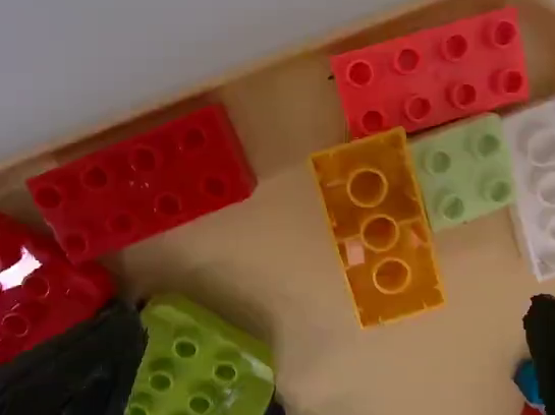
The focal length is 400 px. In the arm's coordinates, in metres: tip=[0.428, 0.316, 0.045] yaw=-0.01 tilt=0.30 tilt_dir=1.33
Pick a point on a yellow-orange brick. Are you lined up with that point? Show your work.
Yellow-orange brick: at (379, 233)
Spot straight below the gripper: (324, 237)
Gap right in the image ≈ 0.018 m
Gap up in the image ≈ 0.008 m
Image right, in the arm's axes = (cos(yaw), sin(yaw)) = (cos(-0.01), sin(-0.01)) = (1.000, -0.010)
Image up, in the arm's axes = (-sin(yaw), cos(yaw)) = (0.010, 1.000)
Move = gap right · image right + gap up · image up = 0.018 · (1.000, -0.010) + 0.008 · (0.010, 1.000) = (0.018, 0.008) m
New position = tip + move = (0.428, 0.316) + (0.018, 0.008) = (0.446, 0.324) m
Length of the move = √(0.018² + 0.008²) = 0.01970 m
Lined up (within 0.02 m)? 0.01970 < 0.02, so yes
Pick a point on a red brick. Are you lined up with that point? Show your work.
Red brick: at (438, 69)
Spot straight below the gripper: (324, 237)
Gap right in the image ≈ 0.038 m
Gap up in the image ≈ 0.062 m
Image right, in the arm's axes = (cos(yaw), sin(yaw)) = (cos(-0.01), sin(-0.01)) = (1.000, -0.010)
Image up, in the arm's axes = (-sin(yaw), cos(yaw)) = (0.010, 1.000)
Move = gap right · image right + gap up · image up = 0.038 · (1.000, -0.010) + 0.062 · (0.010, 1.000) = (0.039, 0.062) m
New position = tip + move = (0.428, 0.316) + (0.039, 0.062) = (0.467, 0.378) m
Length of the move = √(0.039² + 0.062²) = 0.073 m
Lined up (within 0.02 m)? 0.073 ≥ 0.02, so no
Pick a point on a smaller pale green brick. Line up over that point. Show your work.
Smaller pale green brick: at (463, 172)
Spot straight below the gripper: (324, 237)
Gap right in the image ≈ 0.047 m
Gap up in the image ≈ 0.028 m
Image right, in the arm's axes = (cos(yaw), sin(yaw)) = (cos(-0.01), sin(-0.01)) = (1.000, -0.010)
Image up, in the arm's axes = (-sin(yaw), cos(yaw)) = (0.010, 1.000)
Move = gap right · image right + gap up · image up = 0.047 · (1.000, -0.010) + 0.028 · (0.010, 1.000) = (0.047, 0.028) m
New position = tip + move = (0.428, 0.316) + (0.047, 0.028) = (0.475, 0.344) m
Length of the move = √(0.047² + 0.028²) = 0.055 m
Lined up to begin with (within 0.02 m)? 0.055 ≥ 0.02, so no
